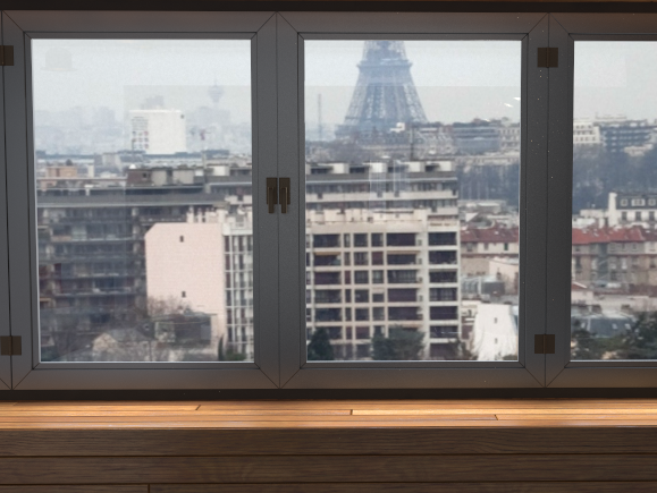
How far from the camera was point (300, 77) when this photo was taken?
11.8ft

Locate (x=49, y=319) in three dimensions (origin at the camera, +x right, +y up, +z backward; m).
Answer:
(-1.00, -0.26, -3.69)

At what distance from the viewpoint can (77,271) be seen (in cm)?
367

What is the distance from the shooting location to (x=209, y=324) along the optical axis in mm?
3661

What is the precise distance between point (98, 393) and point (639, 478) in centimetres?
191

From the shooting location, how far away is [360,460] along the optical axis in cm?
318

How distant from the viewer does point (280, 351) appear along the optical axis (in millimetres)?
3634

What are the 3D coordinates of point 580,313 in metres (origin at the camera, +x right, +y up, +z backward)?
(0.91, -0.24, -3.60)

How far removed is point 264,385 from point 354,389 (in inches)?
12.7

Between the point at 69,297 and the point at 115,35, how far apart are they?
37.2 inches

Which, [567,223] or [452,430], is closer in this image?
[452,430]

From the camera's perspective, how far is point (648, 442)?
3136mm

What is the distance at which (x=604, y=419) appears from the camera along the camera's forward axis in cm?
324

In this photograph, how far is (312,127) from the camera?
142 inches

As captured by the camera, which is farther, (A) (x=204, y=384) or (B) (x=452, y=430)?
(A) (x=204, y=384)

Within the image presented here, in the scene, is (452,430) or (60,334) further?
(60,334)

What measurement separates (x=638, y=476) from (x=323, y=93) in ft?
5.55

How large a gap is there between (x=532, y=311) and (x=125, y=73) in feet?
5.52

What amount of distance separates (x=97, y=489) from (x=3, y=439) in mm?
330

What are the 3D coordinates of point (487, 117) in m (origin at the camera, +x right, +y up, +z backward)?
(0.57, 0.46, -3.58)

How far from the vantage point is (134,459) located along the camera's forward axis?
10.5 ft
